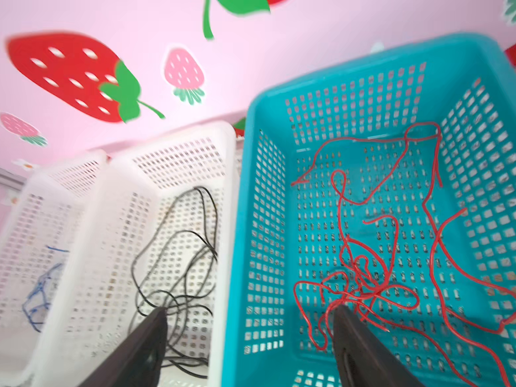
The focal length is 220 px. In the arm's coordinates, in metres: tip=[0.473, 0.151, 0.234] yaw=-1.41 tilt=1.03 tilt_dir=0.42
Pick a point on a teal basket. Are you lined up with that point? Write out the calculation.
Teal basket: pixel (266, 240)
Where the gripper would land if lowered straight down: (320, 326)
Offset right in the picture ≈ -0.044 m
Offset up in the picture ≈ 0.086 m
Picture right, in the arm's axes = (cos(yaw), sin(yaw)) = (cos(-1.41), sin(-1.41)) = (0.160, -0.987)
Picture up, in the arm's axes = (-sin(yaw), cos(yaw)) = (0.987, 0.160)
Move = offset right × picture right + offset up × picture up = -0.044 × (0.160, -0.987) + 0.086 × (0.987, 0.160) = (0.078, 0.057) m
New position = tip + move = (0.473, 0.151) + (0.078, 0.057) = (0.551, 0.208) m
Length of the move = √(0.078² + 0.057²) = 0.097 m
Lined up (within 0.02 m)? 0.097 ≥ 0.02, so no
